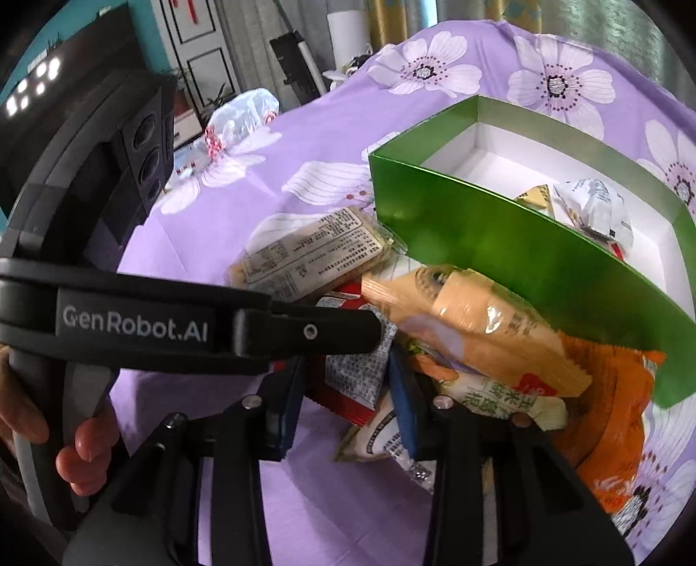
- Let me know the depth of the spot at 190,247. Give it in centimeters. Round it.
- 22 cm
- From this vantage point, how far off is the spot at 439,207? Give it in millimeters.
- 129 mm
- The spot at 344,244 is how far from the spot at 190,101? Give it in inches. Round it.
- 92 in
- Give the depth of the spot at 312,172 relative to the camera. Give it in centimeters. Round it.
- 25 cm
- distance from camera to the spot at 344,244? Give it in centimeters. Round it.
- 17 cm
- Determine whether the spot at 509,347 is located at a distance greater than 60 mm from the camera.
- Yes
